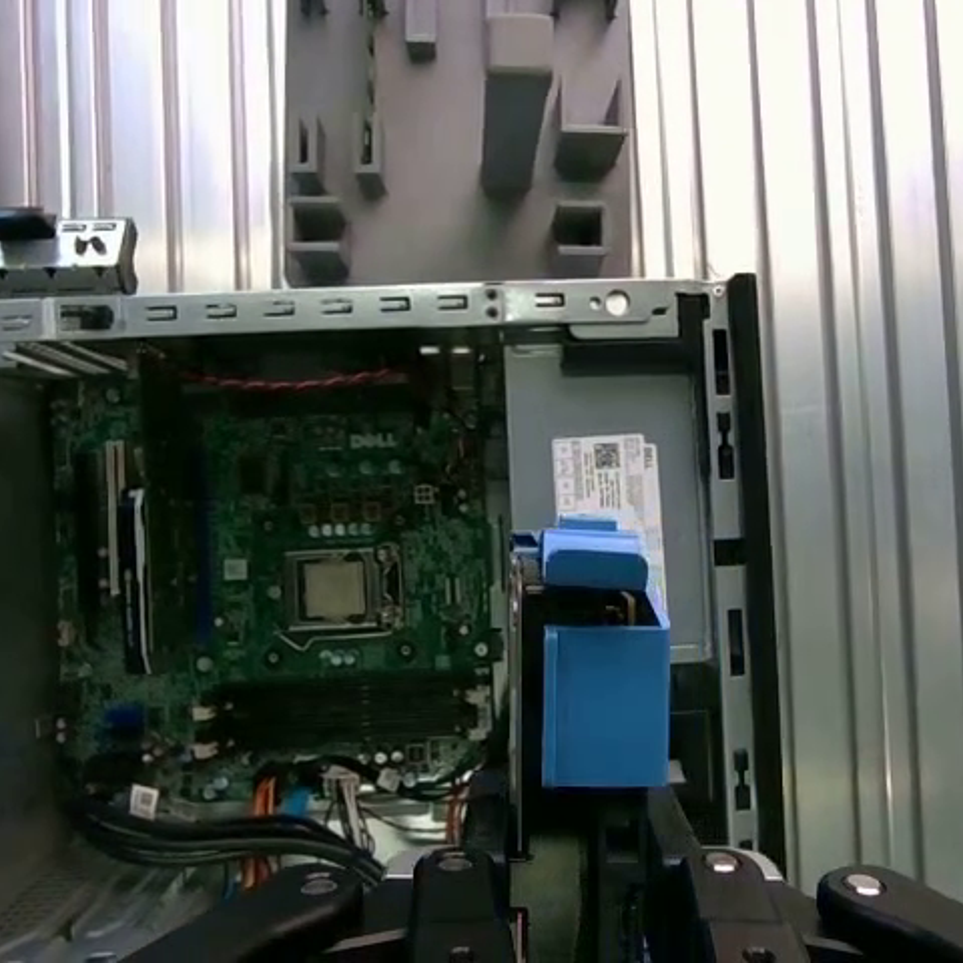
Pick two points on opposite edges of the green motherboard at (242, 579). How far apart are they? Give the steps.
True span ≈ 24.5 cm
Opposite edges: (59, 582), (494, 576)
Span in the image = √((494 − 59)² + (582 − 576)²) = 435 px
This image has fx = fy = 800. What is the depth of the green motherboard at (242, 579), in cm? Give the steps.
Distance from the camera = focal length × true span / span in the image = 800 × 24.5 / 435 = 45.1 cm
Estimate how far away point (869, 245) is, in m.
0.50
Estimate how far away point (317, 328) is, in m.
0.30
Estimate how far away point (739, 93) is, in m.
0.49
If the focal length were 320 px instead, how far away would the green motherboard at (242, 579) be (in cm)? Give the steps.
Distance from the camera = focal length × true span / span in the image = 320 × 24.5 / 435 = 18.0 cm
